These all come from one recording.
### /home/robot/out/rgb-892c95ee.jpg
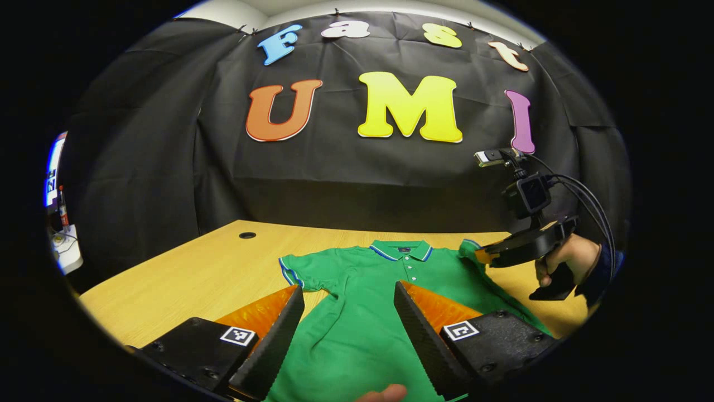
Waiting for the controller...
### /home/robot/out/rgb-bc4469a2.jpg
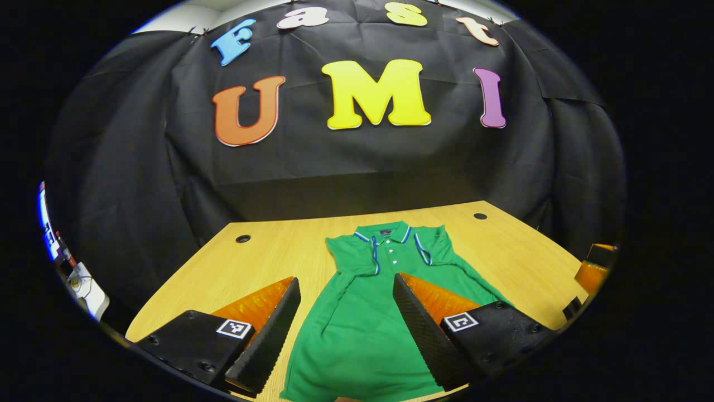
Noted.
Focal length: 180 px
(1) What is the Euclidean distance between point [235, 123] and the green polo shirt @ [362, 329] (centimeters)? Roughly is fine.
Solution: roughly 78 cm
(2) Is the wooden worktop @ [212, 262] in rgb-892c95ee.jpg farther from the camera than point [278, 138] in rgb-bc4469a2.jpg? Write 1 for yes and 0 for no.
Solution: 0
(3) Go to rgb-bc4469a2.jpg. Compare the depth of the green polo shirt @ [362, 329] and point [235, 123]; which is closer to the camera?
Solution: the green polo shirt @ [362, 329]
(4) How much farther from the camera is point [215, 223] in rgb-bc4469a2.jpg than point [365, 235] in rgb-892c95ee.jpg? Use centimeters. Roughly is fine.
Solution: 9 cm
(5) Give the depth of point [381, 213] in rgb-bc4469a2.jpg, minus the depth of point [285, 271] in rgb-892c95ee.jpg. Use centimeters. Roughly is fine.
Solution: 37 cm
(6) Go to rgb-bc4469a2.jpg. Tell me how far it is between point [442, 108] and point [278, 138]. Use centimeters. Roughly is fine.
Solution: roughly 59 cm
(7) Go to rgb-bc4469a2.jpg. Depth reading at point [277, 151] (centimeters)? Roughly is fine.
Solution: roughly 53 cm
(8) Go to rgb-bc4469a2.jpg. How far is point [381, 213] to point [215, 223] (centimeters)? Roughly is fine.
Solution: roughly 74 cm
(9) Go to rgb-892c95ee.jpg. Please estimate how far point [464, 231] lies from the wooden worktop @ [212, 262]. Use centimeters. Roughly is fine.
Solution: roughly 76 cm
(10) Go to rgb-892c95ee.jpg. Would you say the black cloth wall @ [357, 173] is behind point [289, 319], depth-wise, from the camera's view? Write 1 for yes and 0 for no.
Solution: 1
